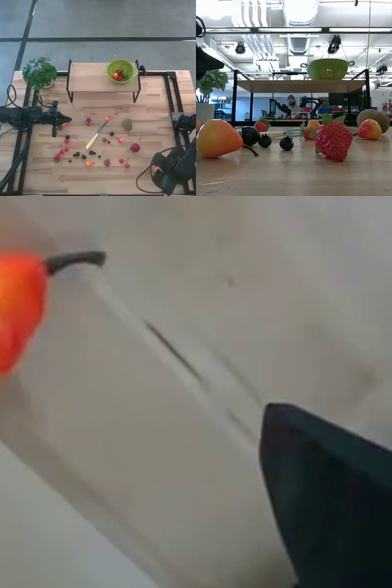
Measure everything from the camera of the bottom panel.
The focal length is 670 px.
the surface at [103, 383] depth from viewpoint - 0.170m.
lens-to-surface at [343, 350] distance - 0.188m.
the surface at [386, 558] depth value - 0.083m.
distance camera to the surface at [126, 348] - 0.168m.
